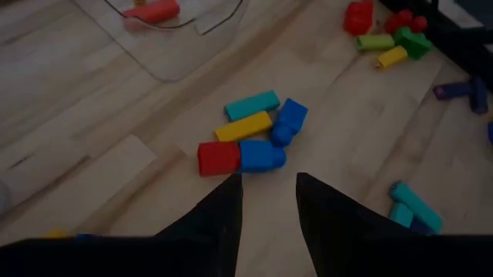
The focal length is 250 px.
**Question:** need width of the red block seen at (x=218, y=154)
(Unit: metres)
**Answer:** 0.046

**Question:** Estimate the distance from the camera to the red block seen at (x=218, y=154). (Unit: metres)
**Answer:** 0.279

